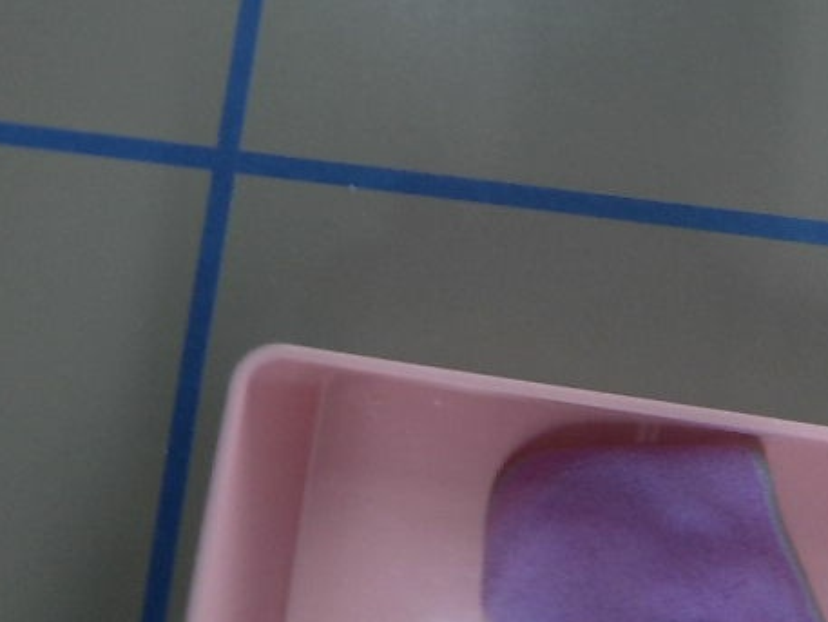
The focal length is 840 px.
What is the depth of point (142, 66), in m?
0.374
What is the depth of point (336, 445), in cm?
34.9
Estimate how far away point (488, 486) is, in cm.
34.7
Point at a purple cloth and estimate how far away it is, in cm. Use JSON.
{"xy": [636, 555], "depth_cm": 31.6}
